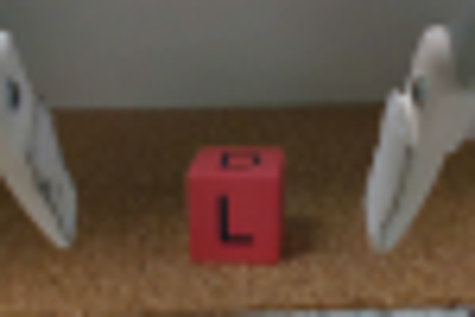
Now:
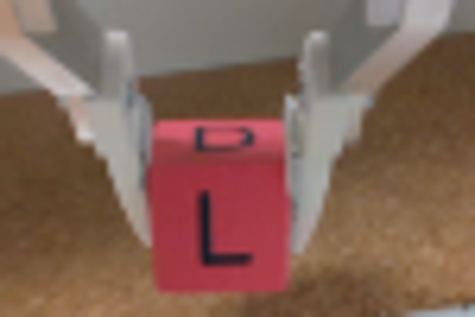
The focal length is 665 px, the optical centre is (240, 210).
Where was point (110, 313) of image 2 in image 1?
[122, 283]
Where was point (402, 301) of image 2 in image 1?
[392, 296]
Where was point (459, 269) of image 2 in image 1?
[448, 276]
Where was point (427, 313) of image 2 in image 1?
[414, 310]
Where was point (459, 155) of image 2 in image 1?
[460, 190]
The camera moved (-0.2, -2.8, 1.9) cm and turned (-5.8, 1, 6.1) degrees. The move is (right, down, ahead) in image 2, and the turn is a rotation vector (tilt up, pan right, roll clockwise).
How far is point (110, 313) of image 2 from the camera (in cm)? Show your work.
In image 1: (122, 283)
Lens distortion: small
Without the rotation = (122, 283) rotated by (5.8, -1, -6.1) degrees = (116, 228)
Shift in y = 228 - 313 = -85 px
Pixels from centre = 228 - 210 = 18 px
Depth = (focal length * move down - pixels from centre * move ahead) / shift = (665 * (-2.8) - 18 * 1.9) / (-85) = (-1862 - 34.2) / (-85) = -1896.2 / (-85) = 22.3 cm
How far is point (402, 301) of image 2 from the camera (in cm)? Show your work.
In image 1: (392, 296)
Lens distortion: small
Without the rotation = (392, 296) rotated by (5.8, -1, -6.1) degrees = (383, 212)
Shift in y = 212 - 301 = -89 px
Pixels from centre = 212 - 210 = 2 px
Depth = (focal length * move down - pixels from centre * move ahead) / shift = (665 * (-2.8) - 2 * 1.9) / (-89) = (-1862 - 3.8) / (-89) = -1865.8 / (-89) = 21.0 cm
